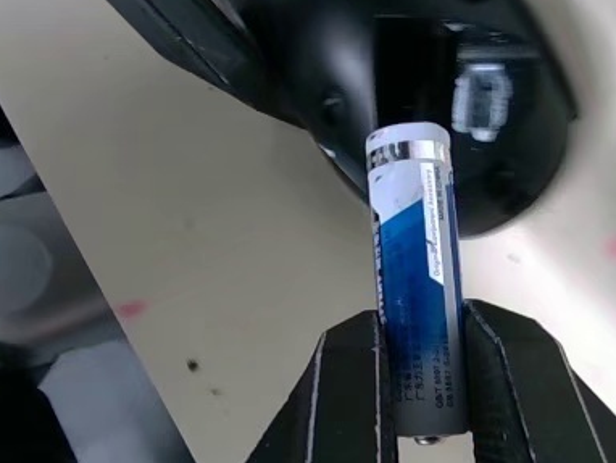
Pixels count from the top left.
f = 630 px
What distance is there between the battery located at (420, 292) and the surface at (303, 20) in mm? 90 mm
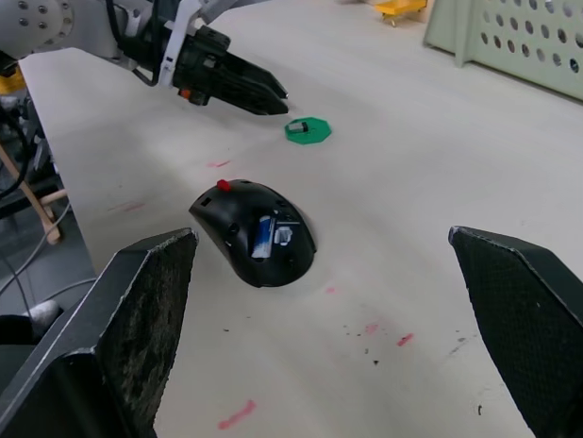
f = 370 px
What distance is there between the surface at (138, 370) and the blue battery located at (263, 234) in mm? 185 mm
